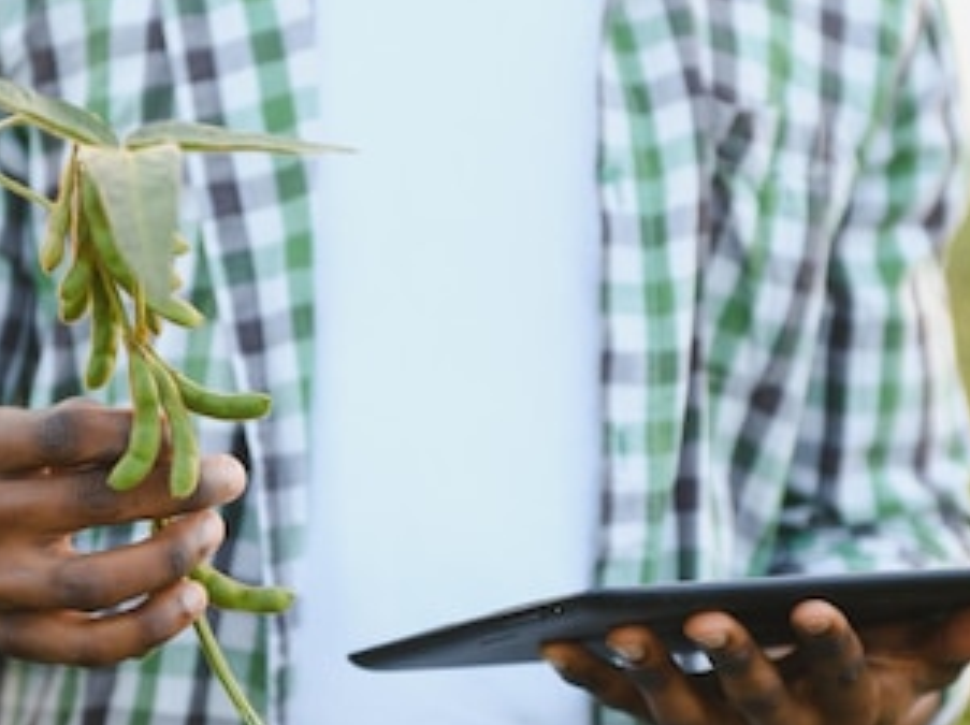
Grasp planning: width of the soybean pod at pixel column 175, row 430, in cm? Somewhere near 0.8 centimetres.
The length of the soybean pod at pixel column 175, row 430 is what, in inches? 1.6 inches or so.
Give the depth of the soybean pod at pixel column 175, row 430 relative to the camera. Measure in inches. About 37.0 inches.
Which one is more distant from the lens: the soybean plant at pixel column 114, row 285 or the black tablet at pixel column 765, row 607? The more distant is the black tablet.
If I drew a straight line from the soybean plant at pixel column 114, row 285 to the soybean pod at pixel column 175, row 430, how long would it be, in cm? Best guess: 4.5 centimetres.
